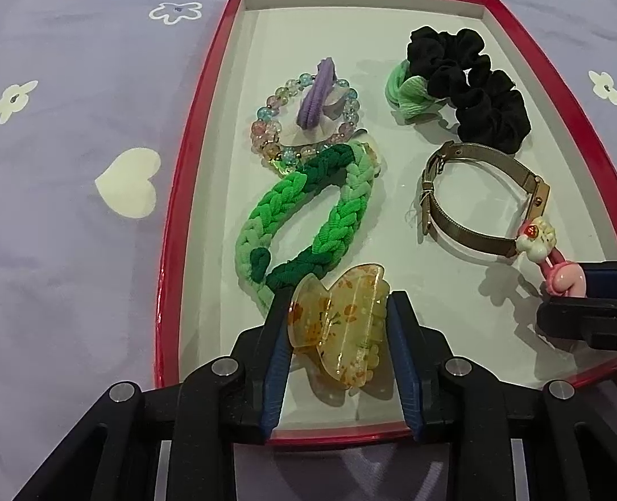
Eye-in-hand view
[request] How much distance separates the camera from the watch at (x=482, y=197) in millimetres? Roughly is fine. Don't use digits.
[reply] one hundred fifty-six millimetres
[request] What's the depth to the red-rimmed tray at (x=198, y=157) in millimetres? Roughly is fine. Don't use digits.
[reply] one hundred fifty-one millimetres
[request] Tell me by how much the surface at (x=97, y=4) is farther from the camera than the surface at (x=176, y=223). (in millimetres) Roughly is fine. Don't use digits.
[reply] eighty-one millimetres
